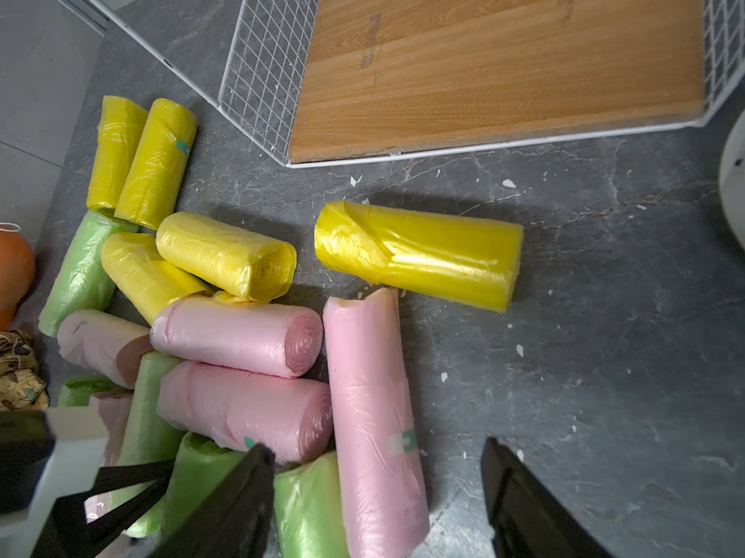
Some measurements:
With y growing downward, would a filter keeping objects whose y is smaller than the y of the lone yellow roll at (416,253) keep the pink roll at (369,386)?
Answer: No
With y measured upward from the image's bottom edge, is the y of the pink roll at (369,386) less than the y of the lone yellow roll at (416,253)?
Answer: Yes
